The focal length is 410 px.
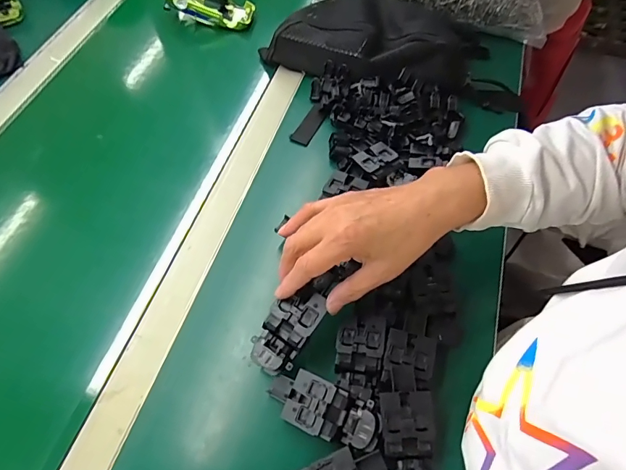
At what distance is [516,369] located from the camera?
276mm

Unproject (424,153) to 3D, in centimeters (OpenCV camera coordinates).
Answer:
(13.4, -9.8, 49.1)

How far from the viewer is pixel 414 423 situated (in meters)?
0.348

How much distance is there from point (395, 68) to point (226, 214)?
11.52 inches

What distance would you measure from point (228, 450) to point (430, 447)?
1.464ft

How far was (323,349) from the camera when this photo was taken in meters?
0.399

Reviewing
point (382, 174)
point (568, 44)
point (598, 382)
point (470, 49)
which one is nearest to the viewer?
point (598, 382)

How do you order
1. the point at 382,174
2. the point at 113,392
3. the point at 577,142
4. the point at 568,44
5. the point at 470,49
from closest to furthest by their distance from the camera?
the point at 577,142
the point at 113,392
the point at 382,174
the point at 470,49
the point at 568,44

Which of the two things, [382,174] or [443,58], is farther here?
[443,58]

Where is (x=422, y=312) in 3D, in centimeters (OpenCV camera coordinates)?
(10.7, 7.5, 40.1)

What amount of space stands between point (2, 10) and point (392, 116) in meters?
0.646

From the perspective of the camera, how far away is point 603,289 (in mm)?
263

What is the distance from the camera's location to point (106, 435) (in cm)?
37.0

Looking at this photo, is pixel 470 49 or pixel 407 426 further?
pixel 470 49

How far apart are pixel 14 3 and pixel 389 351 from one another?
2.549ft

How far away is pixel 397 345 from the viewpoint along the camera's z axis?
1.240 ft

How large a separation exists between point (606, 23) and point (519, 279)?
1683 millimetres

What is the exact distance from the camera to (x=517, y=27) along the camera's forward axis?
1.977 ft

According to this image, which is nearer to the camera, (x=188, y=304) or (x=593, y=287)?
(x=593, y=287)

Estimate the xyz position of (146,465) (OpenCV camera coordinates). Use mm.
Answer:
(-247, 343, 631)

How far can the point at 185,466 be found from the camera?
0.652 m

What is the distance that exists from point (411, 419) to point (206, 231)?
0.919 ft

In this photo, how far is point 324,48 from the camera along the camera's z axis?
1.773ft
